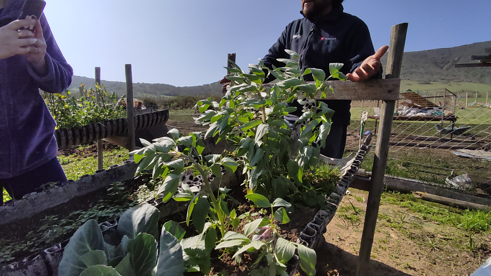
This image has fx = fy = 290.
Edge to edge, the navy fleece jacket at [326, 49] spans 2 ft.
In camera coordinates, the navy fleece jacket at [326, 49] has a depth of 5 ft.
